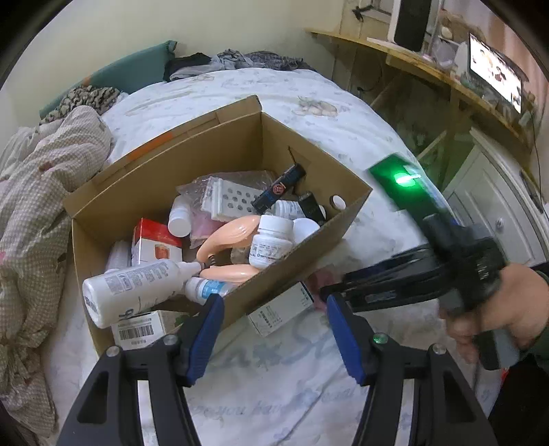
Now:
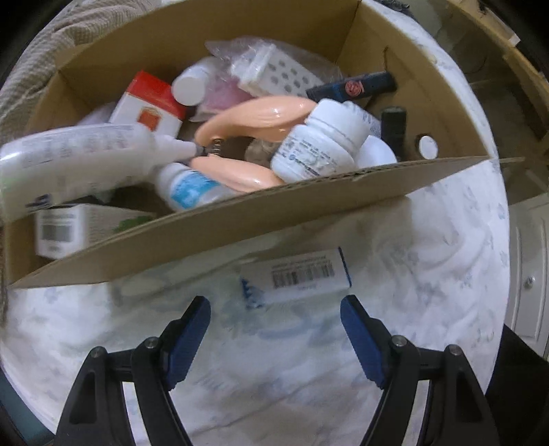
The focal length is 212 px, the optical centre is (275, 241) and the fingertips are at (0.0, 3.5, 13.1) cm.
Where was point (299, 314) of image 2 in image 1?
[301, 340]
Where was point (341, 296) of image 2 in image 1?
[321, 319]
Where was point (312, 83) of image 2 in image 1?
[252, 195]
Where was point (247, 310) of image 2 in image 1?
[268, 350]
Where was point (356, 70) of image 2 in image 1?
[277, 166]
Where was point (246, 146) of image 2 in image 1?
[230, 254]
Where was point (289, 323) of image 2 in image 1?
[297, 348]
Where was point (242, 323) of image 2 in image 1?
[268, 359]
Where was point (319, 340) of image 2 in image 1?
[322, 352]
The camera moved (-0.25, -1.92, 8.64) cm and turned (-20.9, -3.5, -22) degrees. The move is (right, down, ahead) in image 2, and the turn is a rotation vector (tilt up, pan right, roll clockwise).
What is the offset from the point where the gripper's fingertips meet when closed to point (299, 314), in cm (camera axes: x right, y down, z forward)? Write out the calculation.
Same point in image 1: (301, 340)
Lens distortion: too large to triangulate
Estimated depth: about 14.0 cm
Right of the camera: about 1.6 cm
Down from the camera: about 5.0 cm
From the fingertips = (right, down, depth) - fingertips = (1.6, 5.0, 14.0) - (0.0, 3.5, 13.1) = (1.6, 1.5, 0.9) cm
Would the fingertips close on that exact spot? maybe
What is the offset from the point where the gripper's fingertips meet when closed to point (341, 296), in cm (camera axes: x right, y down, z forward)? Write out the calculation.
Same point in image 1: (321, 319)
Lens distortion: too large to triangulate
Estimated depth: about 14.5 cm
Right of the camera: about 4.8 cm
Down from the camera: about 4.0 cm
From the fingertips = (right, down, depth) - fingertips = (4.8, 4.0, 14.5) - (0.0, 3.5, 13.1) = (4.8, 0.5, 1.4) cm
Would the fingertips close on that exact spot? maybe
